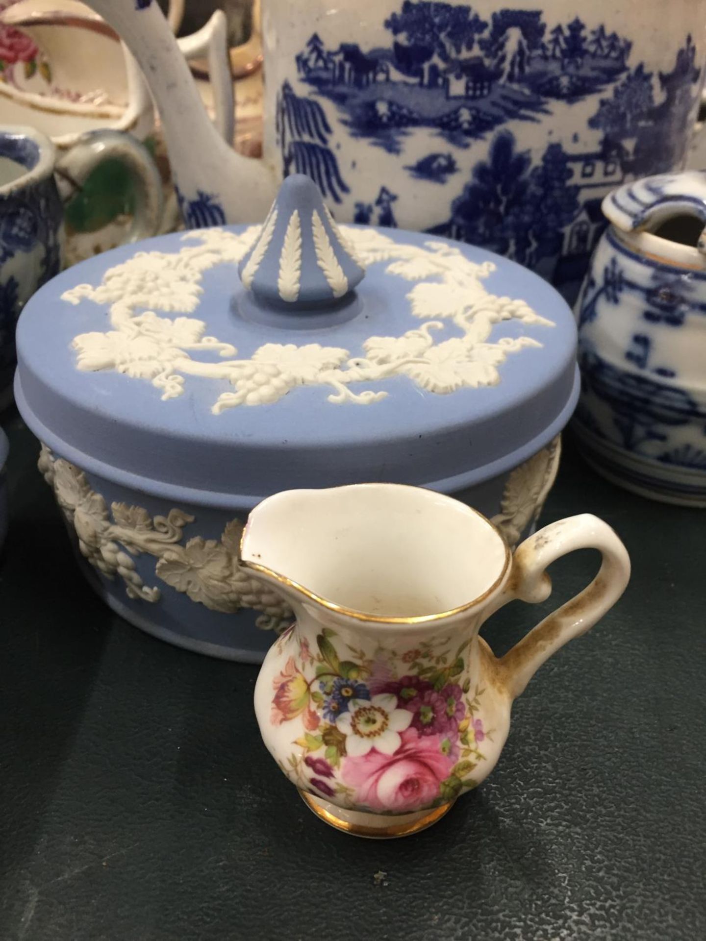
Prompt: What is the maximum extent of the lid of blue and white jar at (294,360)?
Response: Around 11.6 centimeters

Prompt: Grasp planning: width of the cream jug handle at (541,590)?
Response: Around 1.8 centimeters

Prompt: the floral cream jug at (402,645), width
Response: Around 5.9 centimeters

